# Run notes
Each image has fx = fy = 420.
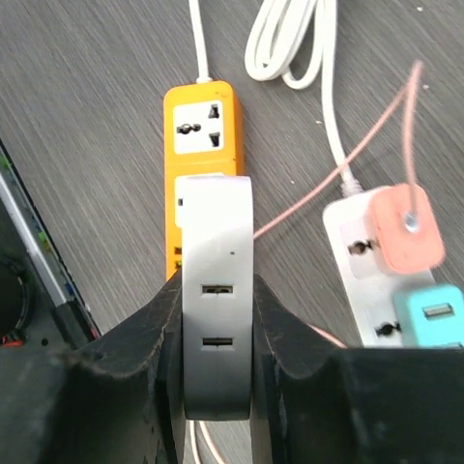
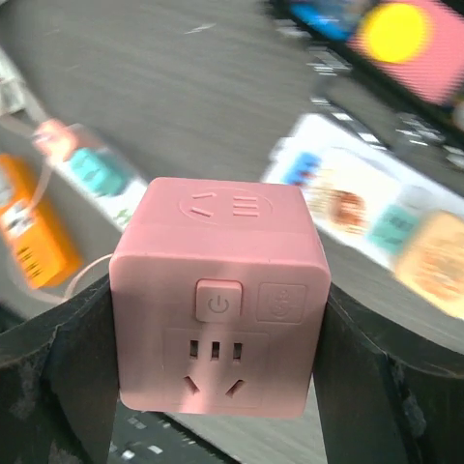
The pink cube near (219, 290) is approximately 5.7cm in width.
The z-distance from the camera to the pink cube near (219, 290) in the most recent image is 11.0cm.
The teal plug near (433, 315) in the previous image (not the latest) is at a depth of 19.2cm.
